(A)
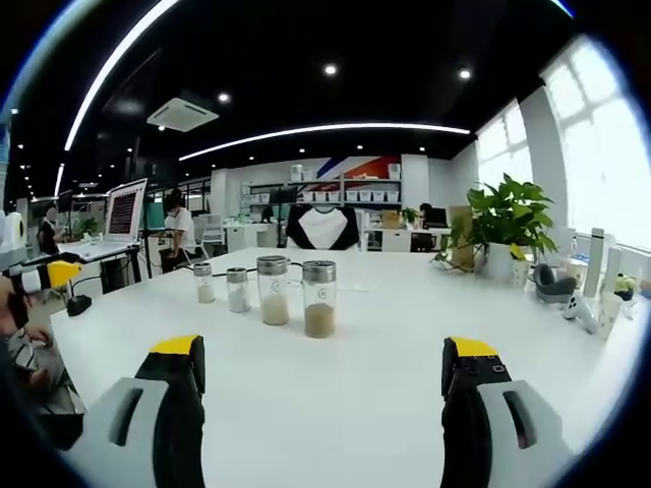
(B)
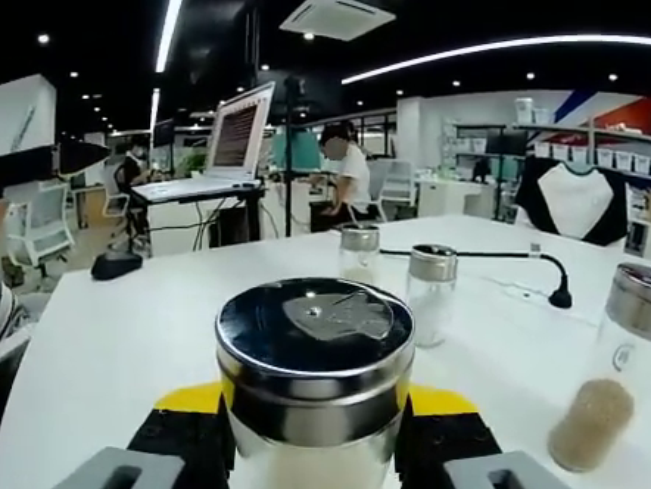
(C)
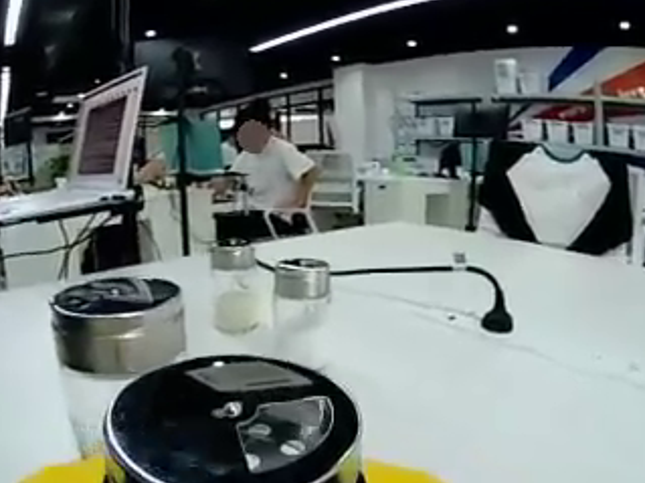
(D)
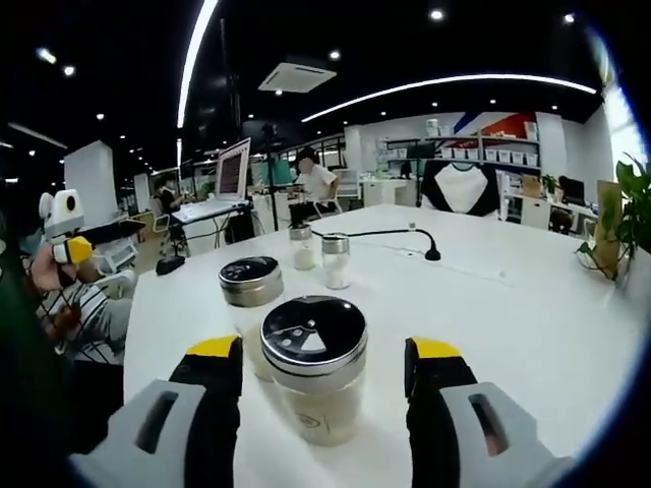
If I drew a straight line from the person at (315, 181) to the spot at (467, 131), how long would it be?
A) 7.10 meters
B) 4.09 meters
B
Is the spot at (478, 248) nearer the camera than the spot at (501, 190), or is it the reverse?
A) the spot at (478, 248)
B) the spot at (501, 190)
A
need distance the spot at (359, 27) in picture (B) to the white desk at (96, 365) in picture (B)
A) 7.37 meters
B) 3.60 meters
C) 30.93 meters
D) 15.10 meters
B
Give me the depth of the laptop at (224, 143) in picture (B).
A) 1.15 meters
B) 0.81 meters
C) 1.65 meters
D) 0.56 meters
B
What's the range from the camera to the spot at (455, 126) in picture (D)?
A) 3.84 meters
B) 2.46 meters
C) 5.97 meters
A
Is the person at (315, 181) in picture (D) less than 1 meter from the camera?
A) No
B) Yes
A
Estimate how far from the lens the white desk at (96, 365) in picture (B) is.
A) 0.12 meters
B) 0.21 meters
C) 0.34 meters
B
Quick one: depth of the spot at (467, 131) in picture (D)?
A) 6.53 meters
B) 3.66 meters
B
